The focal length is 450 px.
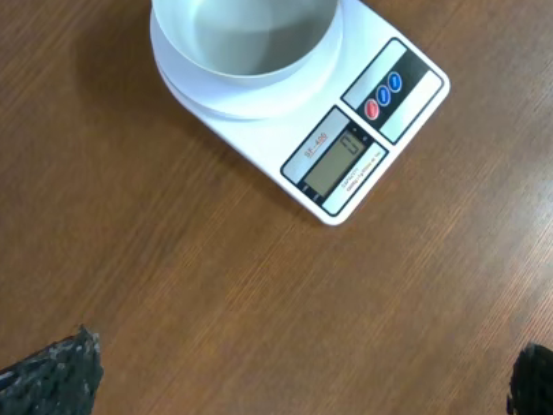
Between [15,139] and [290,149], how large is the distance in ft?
0.725

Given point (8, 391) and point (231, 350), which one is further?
point (231, 350)

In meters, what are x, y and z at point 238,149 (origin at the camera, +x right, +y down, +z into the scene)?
(-0.028, -0.044, 0.339)

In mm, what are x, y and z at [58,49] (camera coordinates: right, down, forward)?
(-178, -130, 377)

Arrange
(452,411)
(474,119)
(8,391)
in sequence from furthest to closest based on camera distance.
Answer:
(474,119)
(452,411)
(8,391)

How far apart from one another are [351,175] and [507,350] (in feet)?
0.599

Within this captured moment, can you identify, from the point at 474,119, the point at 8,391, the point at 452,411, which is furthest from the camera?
the point at 474,119

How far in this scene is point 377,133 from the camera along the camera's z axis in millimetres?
338

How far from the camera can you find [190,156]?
14.18 inches

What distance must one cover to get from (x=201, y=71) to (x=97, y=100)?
0.129 meters

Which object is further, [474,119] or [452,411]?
[474,119]

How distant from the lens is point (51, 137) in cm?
36.8

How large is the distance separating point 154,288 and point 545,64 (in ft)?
1.211

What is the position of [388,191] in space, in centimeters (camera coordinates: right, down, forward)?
(9.0, -1.3, 34.9)

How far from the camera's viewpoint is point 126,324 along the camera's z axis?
346 millimetres

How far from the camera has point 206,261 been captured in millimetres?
349

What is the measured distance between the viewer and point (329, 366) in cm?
33.5

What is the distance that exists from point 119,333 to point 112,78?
20.3 cm

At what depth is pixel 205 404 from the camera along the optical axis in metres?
0.336

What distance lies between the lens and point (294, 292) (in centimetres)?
34.3

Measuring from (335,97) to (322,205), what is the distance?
8.3 centimetres

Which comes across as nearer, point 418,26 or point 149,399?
point 149,399

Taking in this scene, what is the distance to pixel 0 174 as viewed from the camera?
366 mm
